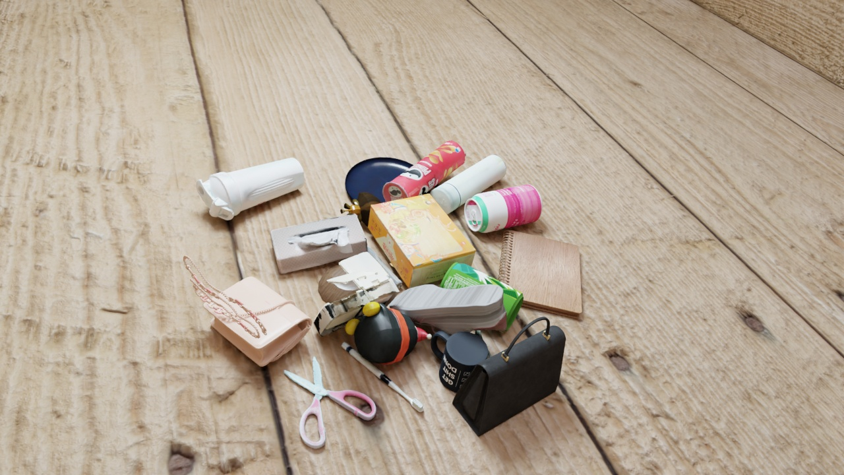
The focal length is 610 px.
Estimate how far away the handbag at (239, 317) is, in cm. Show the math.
Edges: (184, 257), (293, 348)
Real size across the view ≈ 23.3 cm
Size in the image = √((293 − 184)² + (348 − 257)²) = 142 px
Depth = focal length × real size / size in the image = 610 × 23.3 / 142 = 100.1 cm
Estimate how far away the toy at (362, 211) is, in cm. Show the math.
Edges: (374, 195), (360, 221)
Real size across the view ≈ 6.3 cm
Size in the image = √((374 − 360)² + (221 − 195)²) = 30 px
Depth = focal length × real size / size in the image = 610 × 6.3 / 30 = 128.1 cm
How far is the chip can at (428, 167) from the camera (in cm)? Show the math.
Edges: (387, 202), (463, 149)
Real size across the view ≈ 21.3 cm
Size in the image = √((463 − 387)² + (202 − 149)²) = 93 px
Depth = focal length × real size / size in the image = 610 × 21.3 / 93 = 139.7 cm
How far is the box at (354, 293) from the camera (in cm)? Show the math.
Edges: (314, 321), (393, 275)
Real size across the view ≈ 15.7 cm
Size in the image = √((393 − 314)² + (321 − 275)²) = 91 px
Depth = focal length × real size / size in the image = 610 × 15.7 / 91 = 105.2 cm
